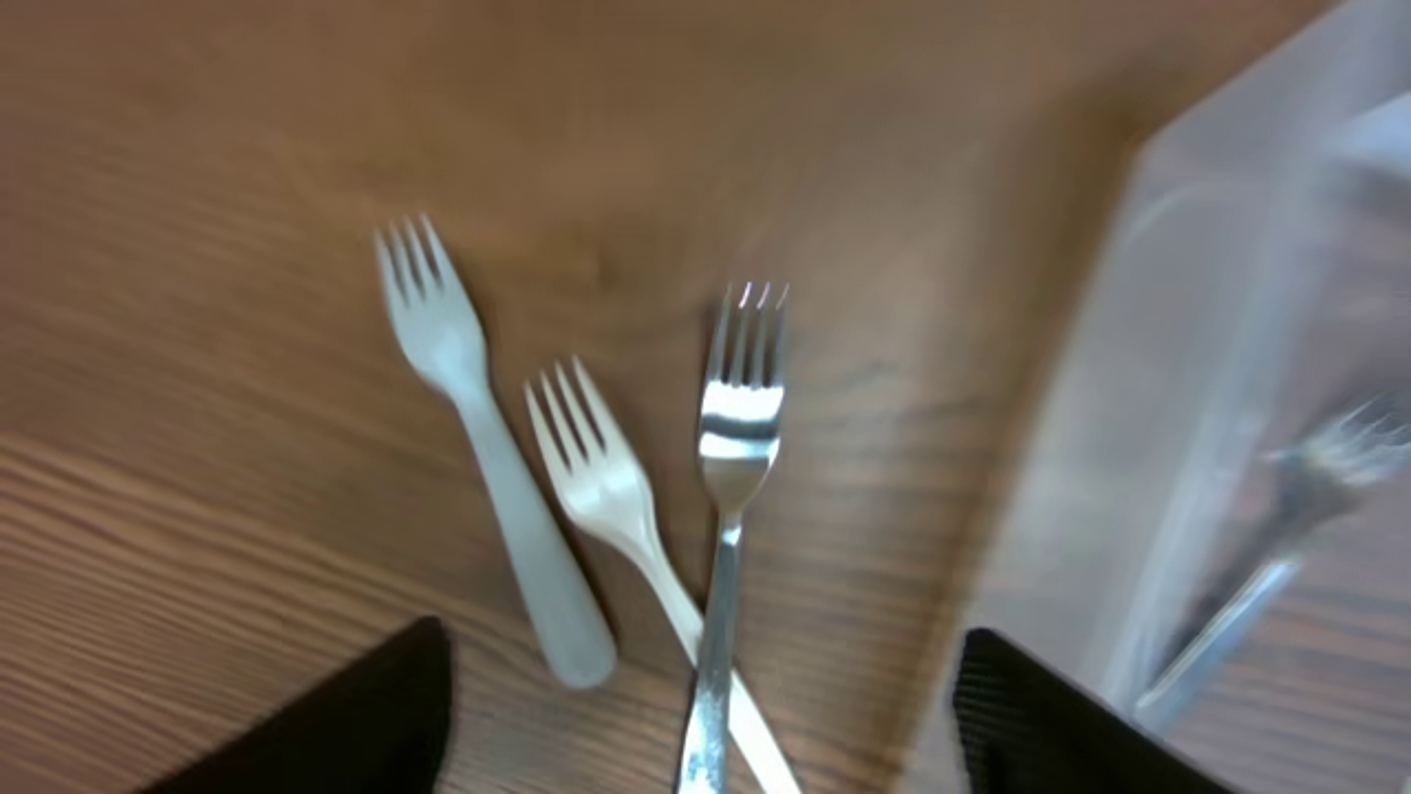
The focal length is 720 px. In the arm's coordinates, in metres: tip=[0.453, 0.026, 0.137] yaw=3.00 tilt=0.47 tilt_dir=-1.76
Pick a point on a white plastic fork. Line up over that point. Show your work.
White plastic fork: pixel (589, 462)
Where the gripper would land: (696, 506)
Offset right in the picture ≈ -0.035 m
Offset up in the picture ≈ 0.015 m
Picture right, in the arm's axes = (cos(yaw), sin(yaw)) = (cos(3.00), sin(3.00)) = (-0.990, 0.141)
Picture up, in the arm's axes = (-sin(yaw), cos(yaw)) = (-0.141, -0.990)
Move = offset right · picture right + offset up · picture up = -0.035 · (-0.990, 0.141) + 0.015 · (-0.141, -0.990) = (0.033, -0.020) m
New position = tip + move = (0.453, 0.026) + (0.033, -0.020) = (0.486, 0.006) m
Distance to move = √(0.033² + (-0.020)²) = 0.039 m
Lined up before moving (within 0.02 m)? 0.039 ≥ 0.02, so no
